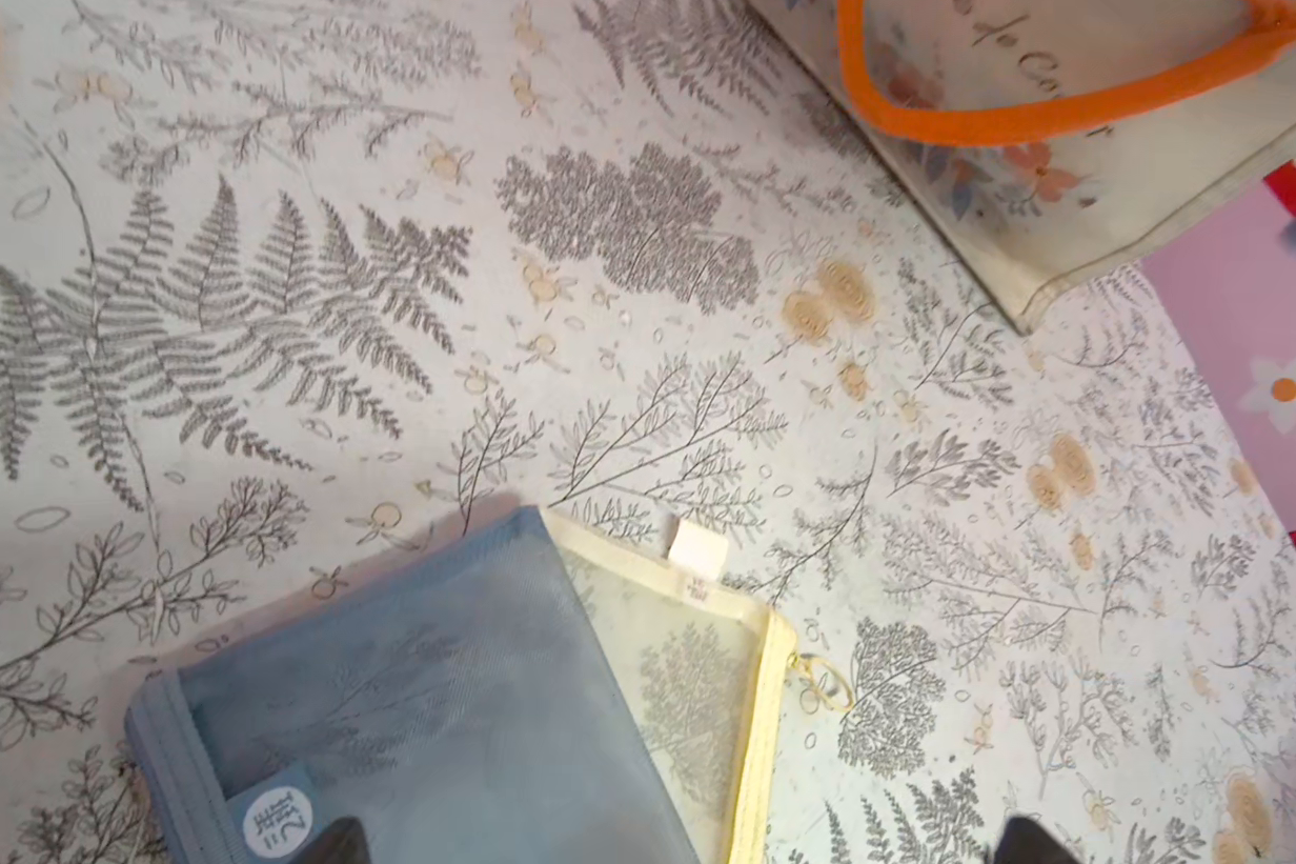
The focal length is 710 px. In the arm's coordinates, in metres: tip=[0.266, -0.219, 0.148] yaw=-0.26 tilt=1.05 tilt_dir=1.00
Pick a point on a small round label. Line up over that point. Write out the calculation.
Small round label: pixel (279, 811)
Spot straight below the gripper: (467, 850)
Error right in the picture ≈ -0.050 m
Error up in the picture ≈ 0.008 m
Picture right, in the arm's axes = (cos(yaw), sin(yaw)) = (cos(-0.26), sin(-0.26)) = (0.966, -0.257)
Picture up, in the arm's axes = (-sin(yaw), cos(yaw)) = (0.257, 0.966)
Move = error right × picture right + error up × picture up = -0.050 × (0.966, -0.257) + 0.008 × (0.257, 0.966) = (-0.046, 0.021) m
Target = tip + move = (0.266, -0.219) + (-0.046, 0.021) = (0.220, -0.198) m
Distance to move = √((-0.046)² + 0.021²) = 0.051 m
Already lined up (within 0.02 m)? 0.051 ≥ 0.02, so no
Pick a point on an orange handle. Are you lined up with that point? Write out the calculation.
Orange handle: pixel (1281, 22)
Spot straight below the gripper: (467, 850)
Error right in the picture ≈ 0.204 m
Error up in the picture ≈ 0.240 m
Picture right, in the arm's axes = (cos(yaw), sin(yaw)) = (cos(-0.26), sin(-0.26)) = (0.966, -0.257)
Picture up, in the arm's axes = (-sin(yaw), cos(yaw)) = (0.257, 0.966)
Move = error right × picture right + error up × picture up = 0.204 × (0.966, -0.257) + 0.240 × (0.257, 0.966) = (0.259, 0.179) m
Target = tip + move = (0.266, -0.219) + (0.259, 0.179) = (0.525, -0.040) m
Distance to move = √(0.259² + 0.179²) = 0.315 m
Lined up (within 0.02 m)? 0.315 ≥ 0.02, so no
